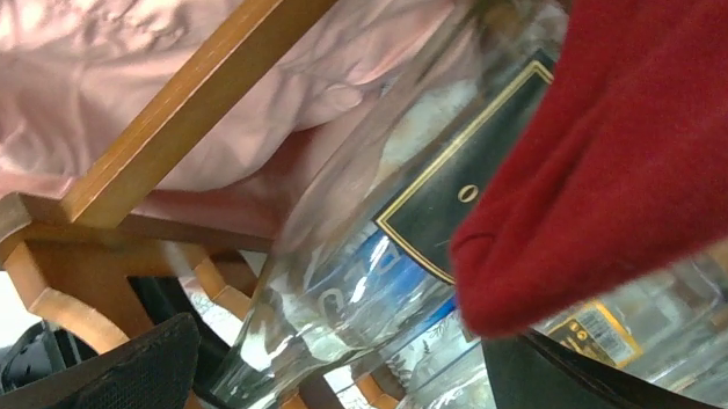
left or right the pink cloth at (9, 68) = Left
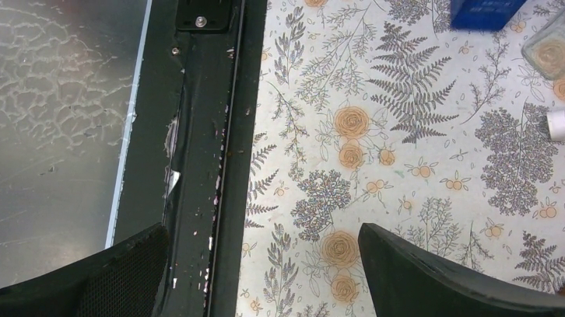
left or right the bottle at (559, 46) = Right
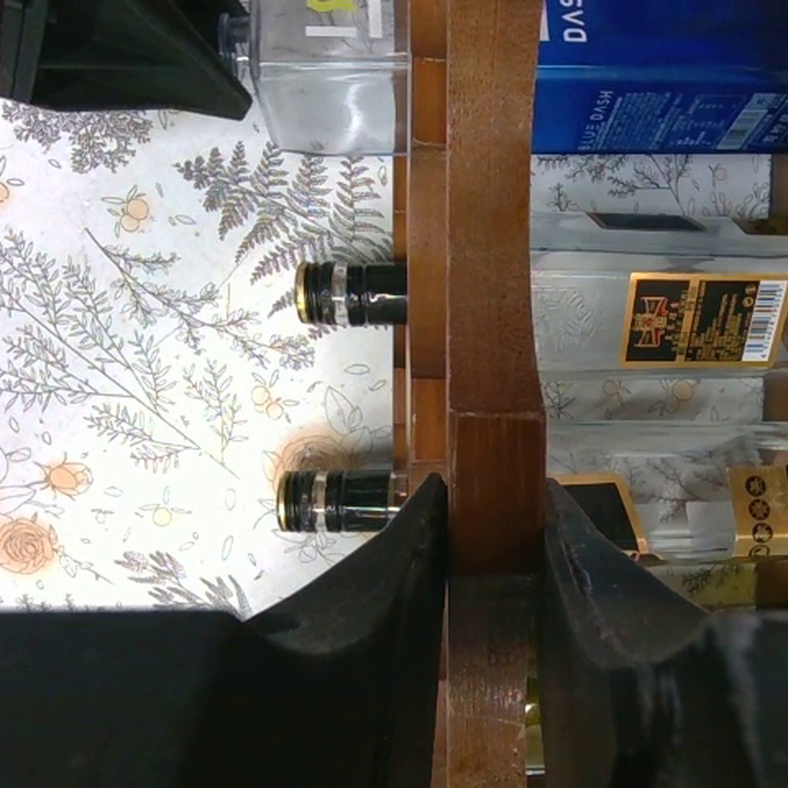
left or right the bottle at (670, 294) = Right
